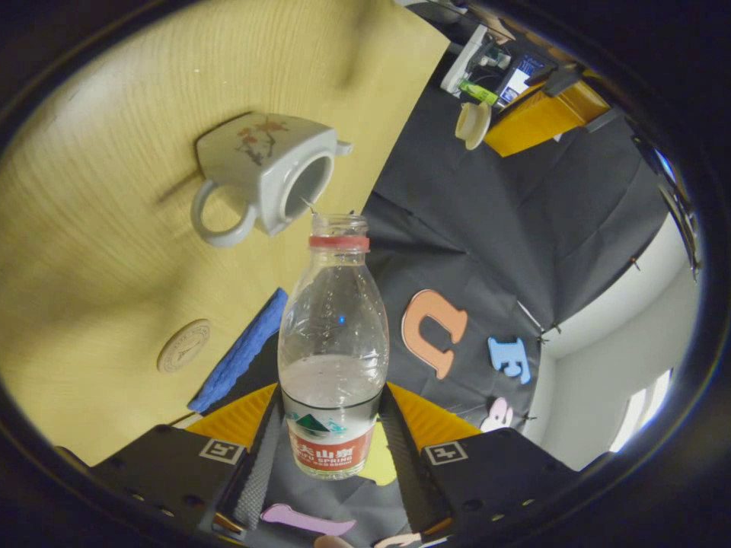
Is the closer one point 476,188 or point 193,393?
point 193,393

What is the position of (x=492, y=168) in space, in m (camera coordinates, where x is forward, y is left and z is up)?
(0.832, -0.519, 0.486)

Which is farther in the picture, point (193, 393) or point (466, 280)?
point (466, 280)

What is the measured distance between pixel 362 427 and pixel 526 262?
1041 mm

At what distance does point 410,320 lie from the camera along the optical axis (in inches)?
29.29

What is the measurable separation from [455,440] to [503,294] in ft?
3.114

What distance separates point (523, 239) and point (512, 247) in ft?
0.242

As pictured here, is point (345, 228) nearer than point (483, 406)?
Yes

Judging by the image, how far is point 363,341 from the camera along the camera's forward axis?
110mm

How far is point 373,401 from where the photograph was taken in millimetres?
113

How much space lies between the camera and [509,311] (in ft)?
2.818

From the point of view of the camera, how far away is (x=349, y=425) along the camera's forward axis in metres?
0.105

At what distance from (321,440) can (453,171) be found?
1.009 m

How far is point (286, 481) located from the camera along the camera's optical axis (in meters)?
0.393

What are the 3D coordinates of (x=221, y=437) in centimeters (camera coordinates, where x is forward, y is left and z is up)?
(6.5, 5.5, -7.2)

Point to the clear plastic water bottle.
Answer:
(333, 342)

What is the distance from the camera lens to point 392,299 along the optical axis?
2.461ft

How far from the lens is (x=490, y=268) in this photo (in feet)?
2.949
